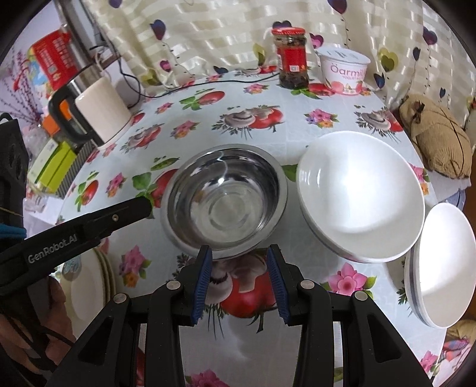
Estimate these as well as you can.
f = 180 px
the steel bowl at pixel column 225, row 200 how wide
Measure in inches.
5.0
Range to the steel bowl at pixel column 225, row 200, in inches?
8.1
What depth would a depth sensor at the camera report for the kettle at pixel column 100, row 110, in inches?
12.6
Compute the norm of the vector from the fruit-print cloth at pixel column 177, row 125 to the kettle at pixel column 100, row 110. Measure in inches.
9.4
